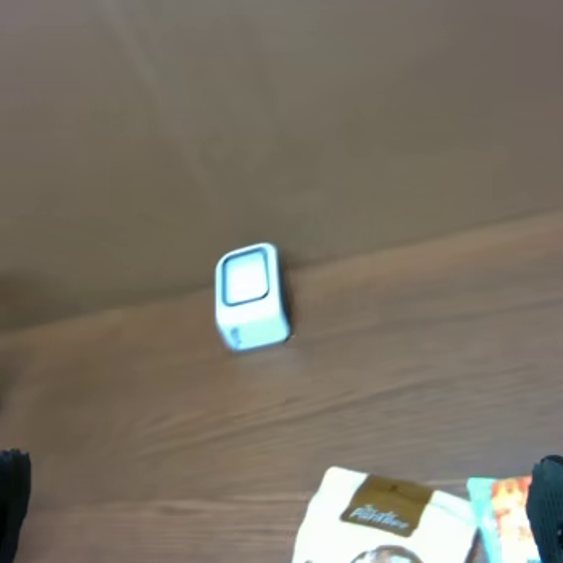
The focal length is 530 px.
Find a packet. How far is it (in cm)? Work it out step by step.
Location: (387, 529)
Edges: (302, 524), (473, 524)
Size in the image = 473 - 302 = 171 px
Physical size ≈ 15.5 cm
Distance = focal length * physical size / size in the image = 530 * 15.5 / 171 = 48.0 cm
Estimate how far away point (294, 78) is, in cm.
63.5
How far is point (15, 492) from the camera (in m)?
0.092
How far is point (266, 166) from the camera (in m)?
0.722
